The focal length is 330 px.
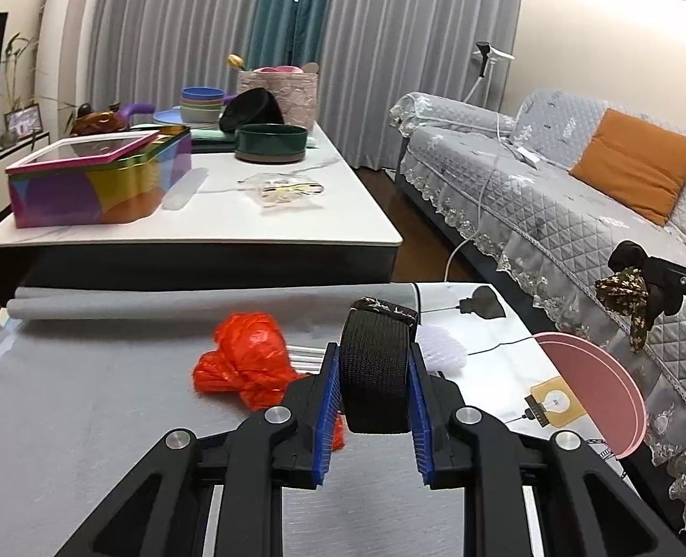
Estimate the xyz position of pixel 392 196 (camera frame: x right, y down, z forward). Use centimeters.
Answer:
(27.2, -45.7, 179.2)

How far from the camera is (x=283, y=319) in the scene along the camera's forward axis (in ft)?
1.137

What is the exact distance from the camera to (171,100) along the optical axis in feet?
5.499

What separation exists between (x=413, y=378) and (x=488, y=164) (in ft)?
3.480

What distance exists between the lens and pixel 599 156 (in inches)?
38.49

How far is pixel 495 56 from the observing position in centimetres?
164.2

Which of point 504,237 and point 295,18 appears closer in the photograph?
point 504,237

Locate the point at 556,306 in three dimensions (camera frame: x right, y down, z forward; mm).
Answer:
(518, 72, 689)

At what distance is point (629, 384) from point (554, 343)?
15.9cm

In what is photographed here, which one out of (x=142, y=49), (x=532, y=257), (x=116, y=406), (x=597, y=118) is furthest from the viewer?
(x=142, y=49)

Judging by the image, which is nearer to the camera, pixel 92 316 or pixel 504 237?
pixel 92 316

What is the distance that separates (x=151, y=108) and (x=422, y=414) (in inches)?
37.73

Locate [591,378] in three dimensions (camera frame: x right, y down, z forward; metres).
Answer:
(0.423, 0.179, 0.436)

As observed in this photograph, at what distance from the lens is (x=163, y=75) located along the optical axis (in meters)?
1.568

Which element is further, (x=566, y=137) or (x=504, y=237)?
(x=566, y=137)

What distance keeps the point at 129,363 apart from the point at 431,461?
1.077 feet

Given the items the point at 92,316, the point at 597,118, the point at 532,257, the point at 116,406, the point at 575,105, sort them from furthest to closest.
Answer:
the point at 575,105
the point at 597,118
the point at 532,257
the point at 92,316
the point at 116,406

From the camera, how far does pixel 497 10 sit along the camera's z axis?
1597mm

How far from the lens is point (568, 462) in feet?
0.167

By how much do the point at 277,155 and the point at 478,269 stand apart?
784 millimetres

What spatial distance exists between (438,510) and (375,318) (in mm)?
194

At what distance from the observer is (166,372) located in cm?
28.6

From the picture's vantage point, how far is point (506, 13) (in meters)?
1.615
